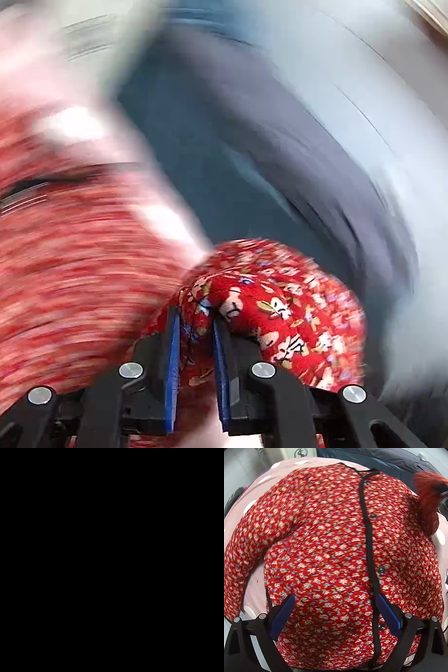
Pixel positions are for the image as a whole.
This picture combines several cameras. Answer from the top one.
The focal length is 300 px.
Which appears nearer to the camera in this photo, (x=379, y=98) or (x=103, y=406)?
(x=103, y=406)

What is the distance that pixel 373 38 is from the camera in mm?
1309

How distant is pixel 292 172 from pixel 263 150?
4.65 inches

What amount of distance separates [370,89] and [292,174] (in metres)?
1.031

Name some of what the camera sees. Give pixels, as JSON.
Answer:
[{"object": "jacket", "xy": [263, 295]}]

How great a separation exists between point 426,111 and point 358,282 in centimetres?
112.3

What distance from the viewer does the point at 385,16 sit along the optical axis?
1240 mm

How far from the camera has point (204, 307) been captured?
111 millimetres

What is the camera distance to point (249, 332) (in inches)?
3.98

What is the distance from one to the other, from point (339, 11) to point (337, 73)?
47.8cm

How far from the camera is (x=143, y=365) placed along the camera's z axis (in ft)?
0.259

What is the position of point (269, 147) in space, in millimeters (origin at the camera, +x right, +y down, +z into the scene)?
(137, -224, 851)

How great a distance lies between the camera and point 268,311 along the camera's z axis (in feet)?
0.345

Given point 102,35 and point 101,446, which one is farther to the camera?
point 102,35

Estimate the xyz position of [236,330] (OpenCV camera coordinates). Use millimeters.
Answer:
(5, 38, 103)

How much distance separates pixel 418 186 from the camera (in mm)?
1246

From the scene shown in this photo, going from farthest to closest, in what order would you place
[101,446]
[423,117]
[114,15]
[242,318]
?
[423,117] → [114,15] → [242,318] → [101,446]

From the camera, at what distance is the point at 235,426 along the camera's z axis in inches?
2.59
